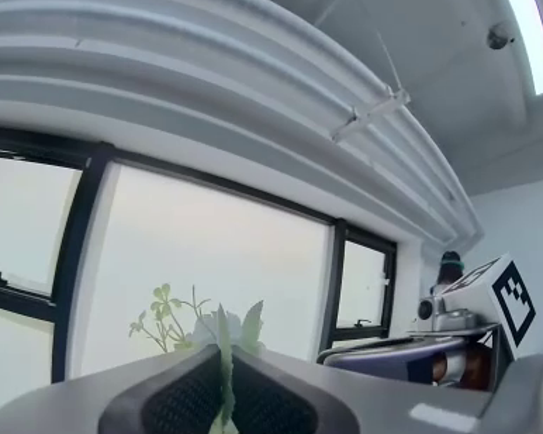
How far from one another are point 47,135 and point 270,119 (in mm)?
1199

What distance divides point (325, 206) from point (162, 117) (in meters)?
1.14

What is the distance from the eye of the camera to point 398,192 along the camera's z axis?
5.436 feet

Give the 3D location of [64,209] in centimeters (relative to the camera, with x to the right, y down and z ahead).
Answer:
(-101.7, -7.4, 74.5)

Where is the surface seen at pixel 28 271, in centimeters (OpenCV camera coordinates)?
(-117.0, 23.4, 58.9)

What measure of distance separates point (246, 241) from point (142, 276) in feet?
2.14

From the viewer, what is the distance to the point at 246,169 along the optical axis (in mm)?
1110

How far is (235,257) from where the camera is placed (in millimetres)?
1240

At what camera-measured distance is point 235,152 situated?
98.5 centimetres

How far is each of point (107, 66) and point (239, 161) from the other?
0.77 metres

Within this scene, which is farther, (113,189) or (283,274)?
(283,274)

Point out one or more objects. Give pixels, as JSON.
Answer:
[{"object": "flowers", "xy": [221, 433]}]

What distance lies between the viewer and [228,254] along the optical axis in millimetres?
1218

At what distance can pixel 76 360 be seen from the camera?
24.13 inches

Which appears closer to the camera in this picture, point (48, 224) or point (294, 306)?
point (48, 224)

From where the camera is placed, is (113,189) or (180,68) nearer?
(180,68)

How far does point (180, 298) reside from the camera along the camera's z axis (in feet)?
3.31

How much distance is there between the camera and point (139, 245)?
37.31 inches
